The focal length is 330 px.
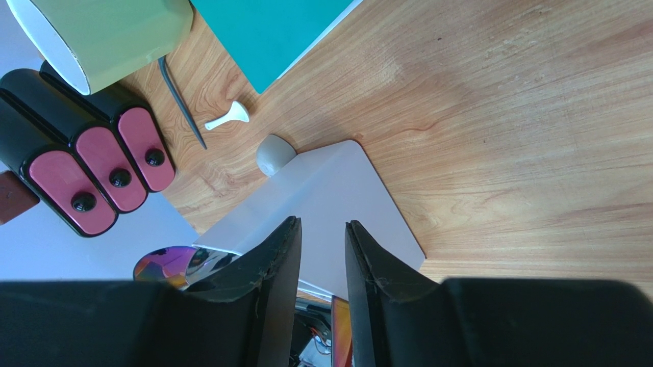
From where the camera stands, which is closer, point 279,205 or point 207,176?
point 279,205

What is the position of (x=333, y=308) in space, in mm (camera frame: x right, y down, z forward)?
(8, 88, 230)

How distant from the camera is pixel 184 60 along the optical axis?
0.362m

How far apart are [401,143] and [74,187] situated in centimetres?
46.5

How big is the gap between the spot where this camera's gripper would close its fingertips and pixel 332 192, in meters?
0.101

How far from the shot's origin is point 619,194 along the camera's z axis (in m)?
0.177

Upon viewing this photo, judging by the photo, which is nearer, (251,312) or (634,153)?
(251,312)

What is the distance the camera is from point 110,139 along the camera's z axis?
47.2 cm

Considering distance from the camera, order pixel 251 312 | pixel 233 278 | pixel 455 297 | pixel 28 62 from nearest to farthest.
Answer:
pixel 455 297 → pixel 251 312 → pixel 233 278 → pixel 28 62

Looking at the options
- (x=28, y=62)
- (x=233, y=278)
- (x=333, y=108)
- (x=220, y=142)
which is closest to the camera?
(x=233, y=278)

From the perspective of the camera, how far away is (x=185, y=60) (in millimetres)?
359

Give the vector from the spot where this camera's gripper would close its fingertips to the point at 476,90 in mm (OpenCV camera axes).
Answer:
(90, -70, 40)

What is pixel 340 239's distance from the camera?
0.248 m

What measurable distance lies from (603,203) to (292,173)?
8.29 inches

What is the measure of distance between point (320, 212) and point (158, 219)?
29.82 inches

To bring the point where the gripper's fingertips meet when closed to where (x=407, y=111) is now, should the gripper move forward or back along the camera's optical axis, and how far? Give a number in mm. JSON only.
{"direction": "forward", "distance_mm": 78}

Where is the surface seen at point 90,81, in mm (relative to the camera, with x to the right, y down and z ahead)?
(-173, -75, 243)

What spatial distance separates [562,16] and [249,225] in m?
0.206

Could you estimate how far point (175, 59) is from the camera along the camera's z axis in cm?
37.2

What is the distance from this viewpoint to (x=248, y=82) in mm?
317

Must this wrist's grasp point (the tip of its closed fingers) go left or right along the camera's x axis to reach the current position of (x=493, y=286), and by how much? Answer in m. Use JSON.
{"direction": "right", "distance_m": 0.018}

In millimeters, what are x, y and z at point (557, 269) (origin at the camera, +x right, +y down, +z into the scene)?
(168, 63, 233)

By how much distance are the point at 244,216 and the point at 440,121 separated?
156 mm

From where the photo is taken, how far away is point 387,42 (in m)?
0.204

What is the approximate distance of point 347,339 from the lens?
0.700 ft

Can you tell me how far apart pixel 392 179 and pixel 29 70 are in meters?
0.598
